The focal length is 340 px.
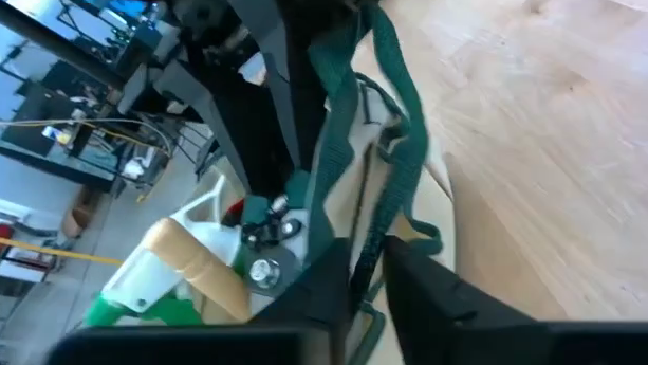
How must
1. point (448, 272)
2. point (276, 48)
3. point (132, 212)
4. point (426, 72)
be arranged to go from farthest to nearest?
point (132, 212), point (426, 72), point (276, 48), point (448, 272)

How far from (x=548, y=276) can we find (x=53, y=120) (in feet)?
15.129

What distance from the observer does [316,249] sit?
0.383 feet

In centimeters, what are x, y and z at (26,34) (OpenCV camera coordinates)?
(-65.8, -32.8, 77.1)

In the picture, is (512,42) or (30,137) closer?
(512,42)

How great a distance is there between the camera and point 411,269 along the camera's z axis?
0.079 meters

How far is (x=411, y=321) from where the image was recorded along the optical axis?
7.6 centimetres

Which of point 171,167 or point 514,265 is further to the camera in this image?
point 171,167

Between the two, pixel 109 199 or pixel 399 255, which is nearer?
pixel 399 255

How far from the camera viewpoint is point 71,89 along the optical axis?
12.288 feet

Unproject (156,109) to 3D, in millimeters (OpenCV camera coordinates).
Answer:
(-104, -46, 216)

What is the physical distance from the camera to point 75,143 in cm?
373.2

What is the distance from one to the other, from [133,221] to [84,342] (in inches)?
180.14

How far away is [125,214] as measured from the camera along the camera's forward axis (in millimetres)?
4485

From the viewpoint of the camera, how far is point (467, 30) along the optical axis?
31.2cm

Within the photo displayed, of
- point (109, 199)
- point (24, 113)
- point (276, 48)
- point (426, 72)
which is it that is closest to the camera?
point (276, 48)

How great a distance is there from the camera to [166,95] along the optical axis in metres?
0.190

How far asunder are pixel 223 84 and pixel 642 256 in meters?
0.226

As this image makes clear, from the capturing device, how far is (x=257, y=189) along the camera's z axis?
0.160 meters

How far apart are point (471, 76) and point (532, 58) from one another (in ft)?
0.151

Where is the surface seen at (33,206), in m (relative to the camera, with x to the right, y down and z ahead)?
(-4.091, 0.343, 4.837)

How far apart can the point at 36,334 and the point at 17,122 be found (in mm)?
2681

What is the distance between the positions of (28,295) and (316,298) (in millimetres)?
6916
